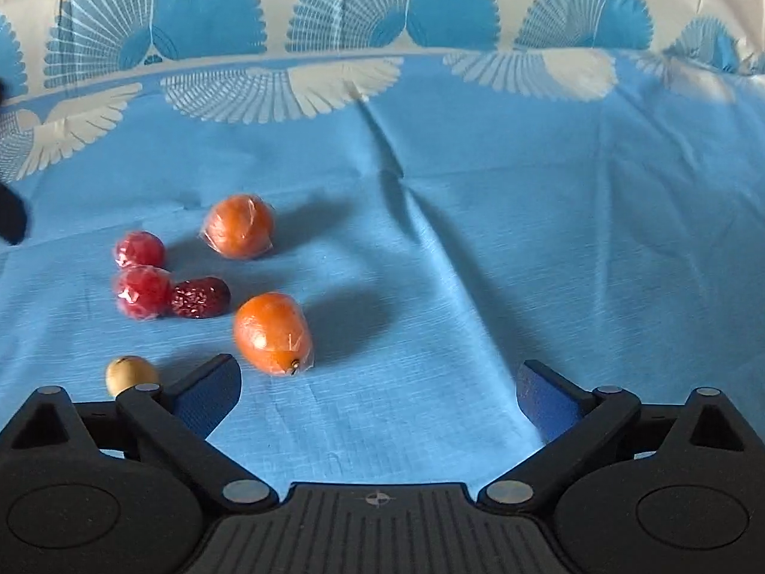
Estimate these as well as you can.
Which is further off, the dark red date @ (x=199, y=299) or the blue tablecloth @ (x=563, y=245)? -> the blue tablecloth
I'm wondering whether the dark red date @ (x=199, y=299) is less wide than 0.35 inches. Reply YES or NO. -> NO
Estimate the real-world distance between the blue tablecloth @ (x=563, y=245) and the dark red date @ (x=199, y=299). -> 220 millimetres
